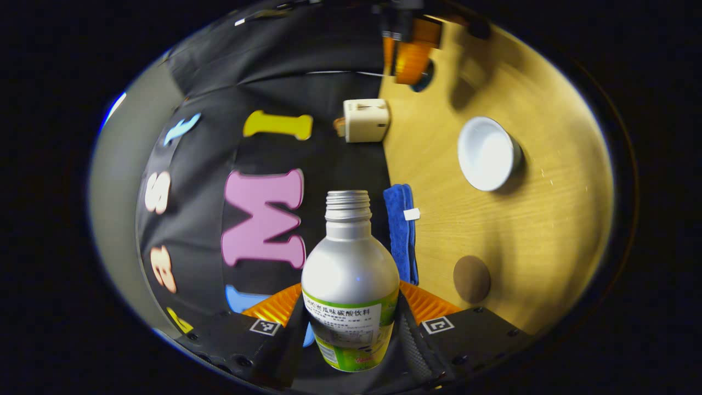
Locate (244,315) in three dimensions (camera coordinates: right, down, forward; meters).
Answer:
(-0.057, 0.071, 0.062)

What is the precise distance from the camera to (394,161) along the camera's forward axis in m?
0.644

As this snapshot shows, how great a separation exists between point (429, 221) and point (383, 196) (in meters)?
0.279

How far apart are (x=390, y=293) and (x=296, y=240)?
489 millimetres

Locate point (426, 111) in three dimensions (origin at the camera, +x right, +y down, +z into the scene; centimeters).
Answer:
(18.3, -24.2, 33.5)

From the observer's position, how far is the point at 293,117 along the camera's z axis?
0.714 metres

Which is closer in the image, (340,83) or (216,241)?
(216,241)

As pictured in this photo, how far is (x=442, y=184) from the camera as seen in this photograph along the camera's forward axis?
336mm

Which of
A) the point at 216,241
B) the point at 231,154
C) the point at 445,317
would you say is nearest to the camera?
the point at 445,317

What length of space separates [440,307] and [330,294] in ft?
0.224

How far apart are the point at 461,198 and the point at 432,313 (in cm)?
26.7

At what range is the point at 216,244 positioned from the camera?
18.52 inches

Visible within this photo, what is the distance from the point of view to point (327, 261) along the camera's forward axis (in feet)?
0.286

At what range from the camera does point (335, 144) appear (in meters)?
0.700

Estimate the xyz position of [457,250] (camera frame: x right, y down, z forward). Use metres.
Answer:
(0.207, 0.109, 0.279)

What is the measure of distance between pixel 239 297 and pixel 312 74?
1167mm

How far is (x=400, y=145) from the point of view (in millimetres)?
559

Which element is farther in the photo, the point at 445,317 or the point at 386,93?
the point at 386,93

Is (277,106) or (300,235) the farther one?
(277,106)

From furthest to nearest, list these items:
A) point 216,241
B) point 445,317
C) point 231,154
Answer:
point 231,154, point 216,241, point 445,317

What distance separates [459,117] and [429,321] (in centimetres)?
31.7

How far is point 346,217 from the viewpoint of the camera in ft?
0.300

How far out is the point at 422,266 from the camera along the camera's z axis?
16.91 inches
